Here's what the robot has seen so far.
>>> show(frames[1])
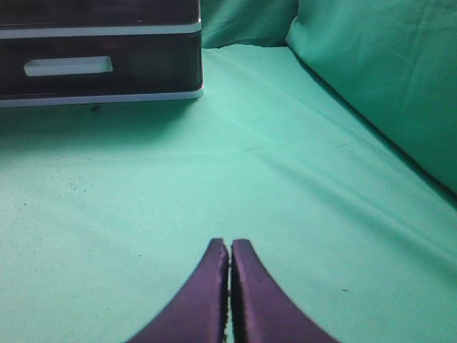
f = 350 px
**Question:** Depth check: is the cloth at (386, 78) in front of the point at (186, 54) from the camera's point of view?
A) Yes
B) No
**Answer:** A) Yes

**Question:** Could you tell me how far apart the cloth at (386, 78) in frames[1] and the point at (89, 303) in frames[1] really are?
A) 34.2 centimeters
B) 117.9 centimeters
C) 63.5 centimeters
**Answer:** A) 34.2 centimeters

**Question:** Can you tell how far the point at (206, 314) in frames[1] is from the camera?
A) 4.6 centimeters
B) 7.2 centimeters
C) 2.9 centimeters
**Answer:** B) 7.2 centimeters

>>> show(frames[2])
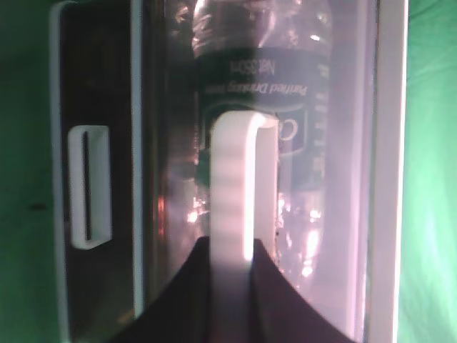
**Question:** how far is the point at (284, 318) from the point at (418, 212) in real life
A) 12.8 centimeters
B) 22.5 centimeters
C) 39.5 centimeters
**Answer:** C) 39.5 centimeters

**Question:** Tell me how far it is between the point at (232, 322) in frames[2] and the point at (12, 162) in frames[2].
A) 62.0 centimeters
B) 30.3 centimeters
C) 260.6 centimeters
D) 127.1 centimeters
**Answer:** B) 30.3 centimeters

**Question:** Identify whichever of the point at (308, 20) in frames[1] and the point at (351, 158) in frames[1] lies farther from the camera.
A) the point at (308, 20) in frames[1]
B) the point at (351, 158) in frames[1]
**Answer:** A) the point at (308, 20) in frames[1]

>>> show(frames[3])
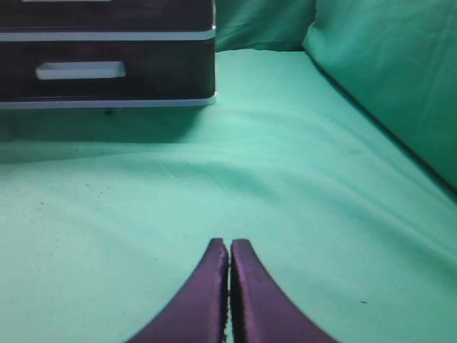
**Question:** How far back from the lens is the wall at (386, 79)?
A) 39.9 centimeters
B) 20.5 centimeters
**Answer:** A) 39.9 centimeters

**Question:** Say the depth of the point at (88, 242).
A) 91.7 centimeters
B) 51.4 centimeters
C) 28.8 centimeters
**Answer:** C) 28.8 centimeters

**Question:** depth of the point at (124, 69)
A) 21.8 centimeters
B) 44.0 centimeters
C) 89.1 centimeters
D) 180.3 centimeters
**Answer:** B) 44.0 centimeters

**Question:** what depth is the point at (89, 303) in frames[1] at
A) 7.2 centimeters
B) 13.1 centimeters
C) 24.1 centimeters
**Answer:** C) 24.1 centimeters

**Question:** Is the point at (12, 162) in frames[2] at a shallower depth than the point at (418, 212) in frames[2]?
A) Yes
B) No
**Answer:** A) Yes

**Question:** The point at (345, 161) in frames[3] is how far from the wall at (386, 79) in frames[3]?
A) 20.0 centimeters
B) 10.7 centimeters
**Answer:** B) 10.7 centimeters

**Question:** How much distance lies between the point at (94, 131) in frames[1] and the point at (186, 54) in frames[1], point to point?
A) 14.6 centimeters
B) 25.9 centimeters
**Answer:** A) 14.6 centimeters

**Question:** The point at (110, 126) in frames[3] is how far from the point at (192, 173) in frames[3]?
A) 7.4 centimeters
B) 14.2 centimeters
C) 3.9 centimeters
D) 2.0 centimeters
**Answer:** B) 14.2 centimeters

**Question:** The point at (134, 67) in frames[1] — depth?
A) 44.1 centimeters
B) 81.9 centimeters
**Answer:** A) 44.1 centimeters

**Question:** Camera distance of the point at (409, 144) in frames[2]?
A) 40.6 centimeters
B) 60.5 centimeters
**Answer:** A) 40.6 centimeters

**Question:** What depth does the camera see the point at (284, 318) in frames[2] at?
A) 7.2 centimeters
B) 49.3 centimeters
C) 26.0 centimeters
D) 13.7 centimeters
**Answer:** A) 7.2 centimeters

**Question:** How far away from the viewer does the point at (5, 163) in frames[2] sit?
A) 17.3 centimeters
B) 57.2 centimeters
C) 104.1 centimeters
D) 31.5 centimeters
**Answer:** D) 31.5 centimeters

